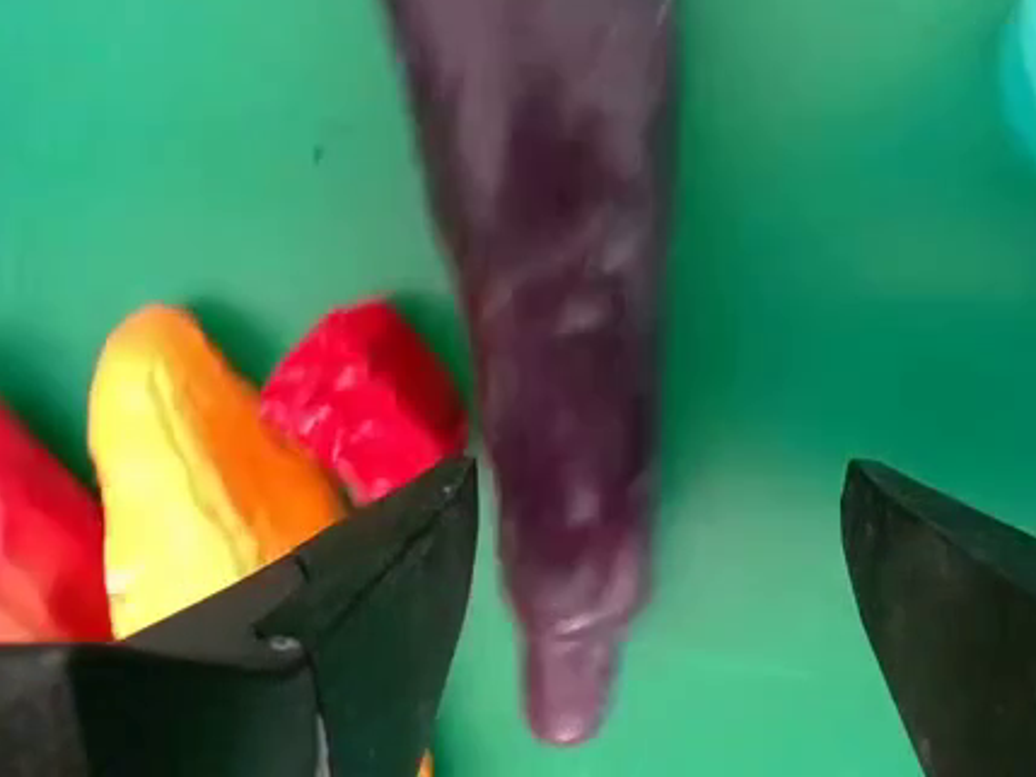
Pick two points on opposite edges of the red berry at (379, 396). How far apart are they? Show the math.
Actual span ≈ 2.5 cm
Opposite edges: (319, 457), (428, 348)
Apparent span = √((428 - 319)² + (457 - 348)²) = 154 px
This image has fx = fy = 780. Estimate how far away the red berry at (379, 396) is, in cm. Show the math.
Depth = focal length × actual span / apparent span = 780 × 2.5 / 154 = 12.7 cm
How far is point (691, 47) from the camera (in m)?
0.127
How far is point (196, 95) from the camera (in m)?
0.147
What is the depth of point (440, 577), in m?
0.086
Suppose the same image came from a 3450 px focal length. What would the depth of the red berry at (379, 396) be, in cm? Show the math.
Depth = focal length × actual span / apparent span = 3450 × 2.5 / 154 = 56.0 cm
